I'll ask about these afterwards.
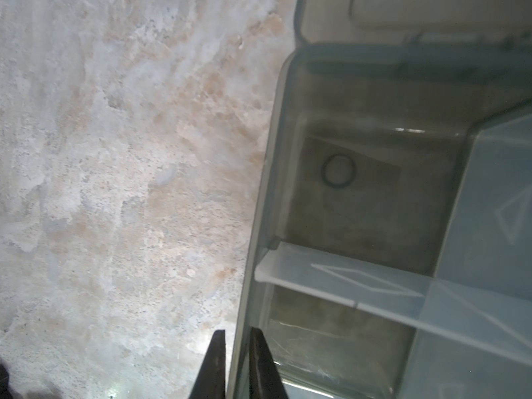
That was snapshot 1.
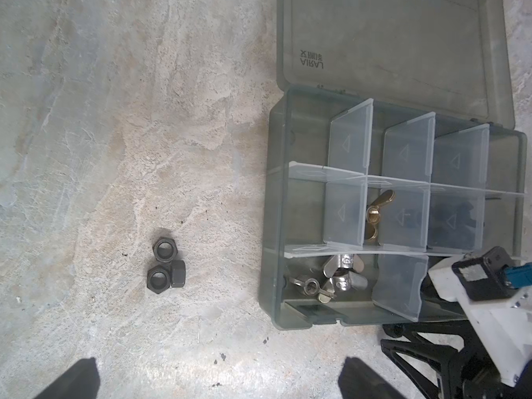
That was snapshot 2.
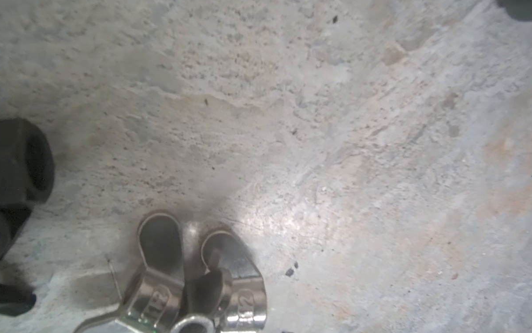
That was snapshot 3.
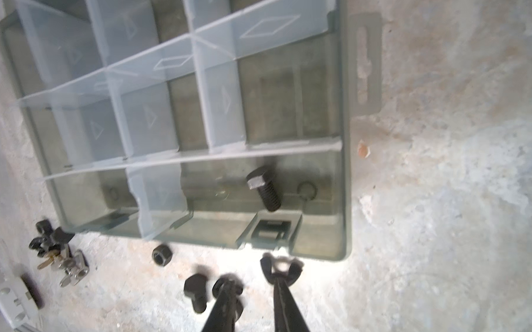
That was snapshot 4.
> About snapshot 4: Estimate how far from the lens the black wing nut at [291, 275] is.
Relative to the camera, the black wing nut at [291, 275] sits at a depth of 175 mm.
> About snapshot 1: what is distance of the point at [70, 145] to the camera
The image puts the point at [70, 145] at a depth of 144 mm.
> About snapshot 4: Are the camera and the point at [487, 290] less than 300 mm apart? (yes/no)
yes
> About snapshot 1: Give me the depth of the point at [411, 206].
The image puts the point at [411, 206] at a depth of 113 mm.
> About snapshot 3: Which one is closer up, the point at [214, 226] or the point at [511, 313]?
Weighing the point at [214, 226] against the point at [511, 313] for camera distance, the nearer is the point at [214, 226].
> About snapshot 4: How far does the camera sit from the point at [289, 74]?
The camera is separated from the point at [289, 74] by 152 mm.
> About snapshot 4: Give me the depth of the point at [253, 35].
From where the picture was taken, the point at [253, 35] is about 129 mm away.
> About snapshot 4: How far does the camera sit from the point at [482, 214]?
The distance from the camera to the point at [482, 214] is 132 mm.
